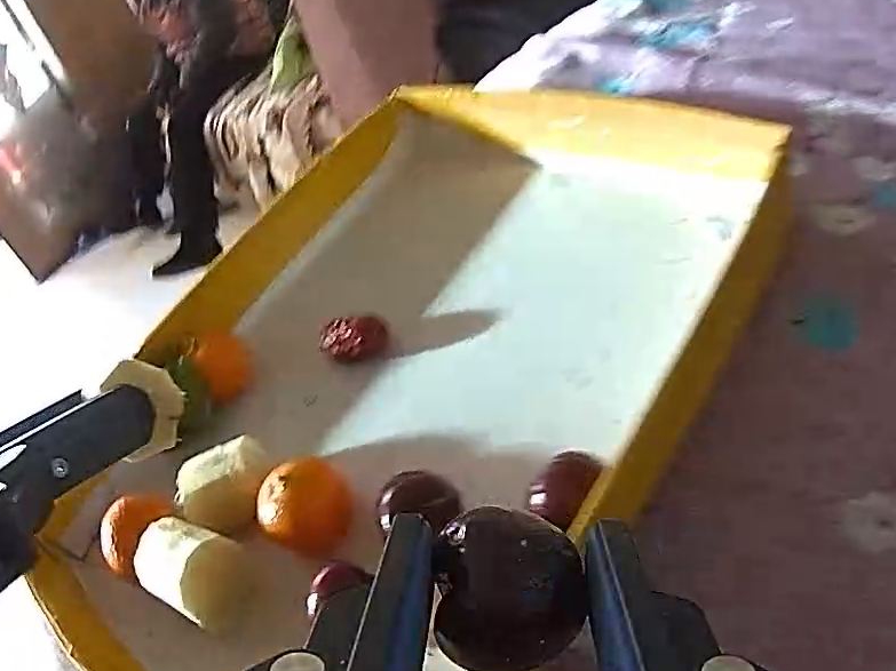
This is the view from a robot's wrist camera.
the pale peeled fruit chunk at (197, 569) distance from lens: 0.217m.
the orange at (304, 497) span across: 0.033m.
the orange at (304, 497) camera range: 0.234m.
